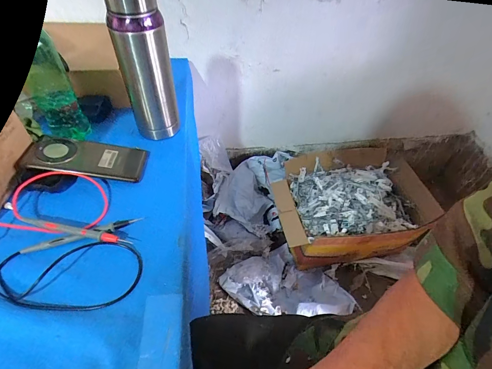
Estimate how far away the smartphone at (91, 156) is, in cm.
44.8
